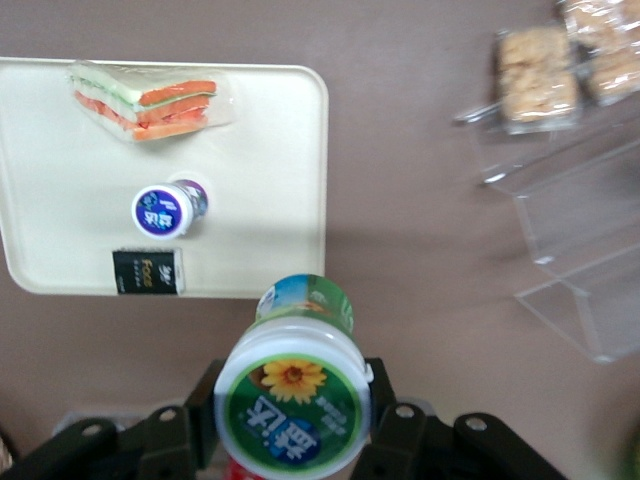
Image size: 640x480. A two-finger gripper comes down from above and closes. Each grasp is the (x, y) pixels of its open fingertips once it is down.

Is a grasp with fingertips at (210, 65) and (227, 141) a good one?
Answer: No

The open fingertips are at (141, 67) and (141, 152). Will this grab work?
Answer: Yes

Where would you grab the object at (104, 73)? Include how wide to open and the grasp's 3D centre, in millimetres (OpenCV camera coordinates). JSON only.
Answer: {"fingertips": [[114, 61], [129, 146]], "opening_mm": 75, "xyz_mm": [-187, -126, 354]}

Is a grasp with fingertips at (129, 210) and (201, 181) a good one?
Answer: Yes

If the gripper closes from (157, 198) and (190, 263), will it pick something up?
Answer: No

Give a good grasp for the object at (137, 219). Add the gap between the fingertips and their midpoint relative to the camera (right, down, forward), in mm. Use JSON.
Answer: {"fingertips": [[153, 174], [188, 240]], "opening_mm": 75, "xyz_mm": [-160, -34, 401]}

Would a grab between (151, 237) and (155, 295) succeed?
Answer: Yes

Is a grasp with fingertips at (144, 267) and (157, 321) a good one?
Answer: No

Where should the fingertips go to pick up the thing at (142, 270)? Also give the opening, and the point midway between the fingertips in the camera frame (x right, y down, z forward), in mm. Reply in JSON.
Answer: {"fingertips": [[146, 298], [163, 235]], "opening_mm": 86, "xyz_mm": [-207, 33, 469]}

